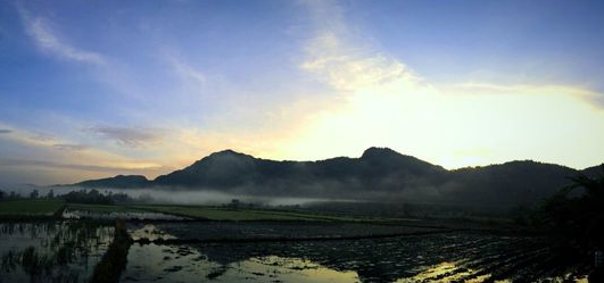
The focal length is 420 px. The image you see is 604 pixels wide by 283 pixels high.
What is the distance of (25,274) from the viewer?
16092 millimetres

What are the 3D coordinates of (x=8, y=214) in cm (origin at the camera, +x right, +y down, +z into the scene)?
(-2887, 717, 4112)

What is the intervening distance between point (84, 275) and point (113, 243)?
7.41 meters

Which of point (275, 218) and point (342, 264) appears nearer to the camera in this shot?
point (342, 264)

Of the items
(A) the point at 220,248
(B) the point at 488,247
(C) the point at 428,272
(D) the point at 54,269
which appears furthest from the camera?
(B) the point at 488,247

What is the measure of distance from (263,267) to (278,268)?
2.44ft

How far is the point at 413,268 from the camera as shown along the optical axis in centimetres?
2226

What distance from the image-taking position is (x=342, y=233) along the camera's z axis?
4196cm

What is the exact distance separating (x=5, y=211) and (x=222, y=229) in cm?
2350

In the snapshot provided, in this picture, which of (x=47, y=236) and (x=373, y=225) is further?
(x=373, y=225)

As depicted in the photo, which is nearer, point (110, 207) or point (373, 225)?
point (373, 225)

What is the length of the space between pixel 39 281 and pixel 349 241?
24.6 m

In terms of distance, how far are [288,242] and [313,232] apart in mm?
10079

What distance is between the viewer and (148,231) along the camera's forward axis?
36.4m

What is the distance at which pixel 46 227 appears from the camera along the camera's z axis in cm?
3321

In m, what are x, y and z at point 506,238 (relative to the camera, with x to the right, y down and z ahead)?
(20.98, 9.92, 43.84)

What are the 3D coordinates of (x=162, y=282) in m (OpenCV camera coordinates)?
(-5.48, 5.52, 16.50)

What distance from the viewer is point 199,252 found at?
81.8 feet

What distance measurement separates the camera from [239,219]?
174ft

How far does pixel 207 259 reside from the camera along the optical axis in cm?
2257

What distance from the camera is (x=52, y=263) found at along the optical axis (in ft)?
59.4

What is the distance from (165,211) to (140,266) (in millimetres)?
46523

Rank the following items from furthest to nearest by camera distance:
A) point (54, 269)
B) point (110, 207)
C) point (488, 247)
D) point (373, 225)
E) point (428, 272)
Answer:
point (110, 207), point (373, 225), point (488, 247), point (428, 272), point (54, 269)
